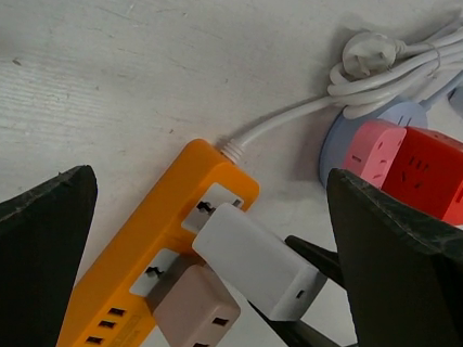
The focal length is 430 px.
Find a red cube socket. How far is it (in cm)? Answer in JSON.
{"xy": [439, 175], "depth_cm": 31.8}
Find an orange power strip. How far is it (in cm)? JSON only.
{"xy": [108, 320], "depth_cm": 25.1}
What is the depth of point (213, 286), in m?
0.24
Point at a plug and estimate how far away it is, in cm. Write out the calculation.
Position in the image: (241, 251)
Edges: (207, 223), (308, 307)
Span in the image = √((308 − 207)² + (307 − 223)²) = 131 px
Actual span ≈ 6.9 cm
Depth = focal length × actual span ÷ span in the image = 430 × 6.9 ÷ 131 = 22.6 cm
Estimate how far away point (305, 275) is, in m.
0.20
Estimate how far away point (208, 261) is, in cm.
22.3
